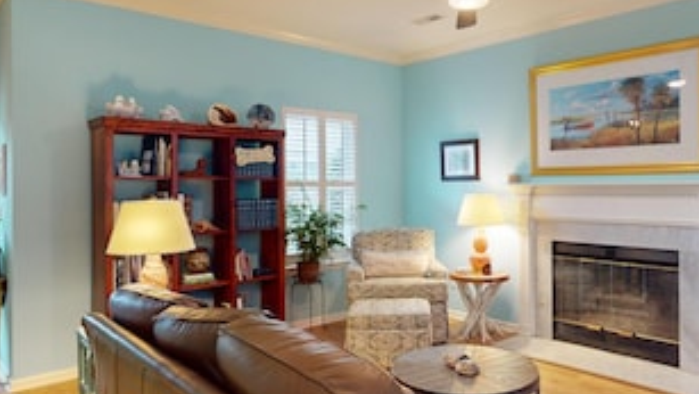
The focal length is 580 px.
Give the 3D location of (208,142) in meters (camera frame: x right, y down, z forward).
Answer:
(-1.11, -0.45, 4.79)

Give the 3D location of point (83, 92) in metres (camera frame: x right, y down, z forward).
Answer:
(-1.84, -0.74, 4.27)

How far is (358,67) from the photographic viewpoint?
229 inches

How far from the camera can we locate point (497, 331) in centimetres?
498

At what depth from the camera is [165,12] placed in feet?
15.1

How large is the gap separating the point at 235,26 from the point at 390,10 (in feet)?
4.40

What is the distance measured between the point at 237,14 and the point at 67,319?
2603 mm

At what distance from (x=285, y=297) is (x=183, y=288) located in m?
0.98

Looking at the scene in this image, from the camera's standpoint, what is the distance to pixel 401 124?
6159 millimetres

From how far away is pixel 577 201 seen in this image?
442 cm

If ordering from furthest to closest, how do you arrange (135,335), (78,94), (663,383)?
(78,94)
(663,383)
(135,335)

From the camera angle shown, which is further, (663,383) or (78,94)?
(78,94)

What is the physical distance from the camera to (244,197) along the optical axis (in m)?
4.97

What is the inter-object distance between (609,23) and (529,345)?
8.61ft

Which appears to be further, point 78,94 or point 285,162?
point 285,162

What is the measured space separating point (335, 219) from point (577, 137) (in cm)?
237

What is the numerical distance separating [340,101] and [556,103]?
6.94ft

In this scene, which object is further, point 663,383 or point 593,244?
point 593,244

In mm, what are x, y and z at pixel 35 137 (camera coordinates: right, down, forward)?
(-2055, -400, 4076)

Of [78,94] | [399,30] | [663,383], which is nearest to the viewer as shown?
[663,383]

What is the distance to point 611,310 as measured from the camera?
14.1 ft

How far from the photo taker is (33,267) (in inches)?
161

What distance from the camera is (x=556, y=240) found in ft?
15.2
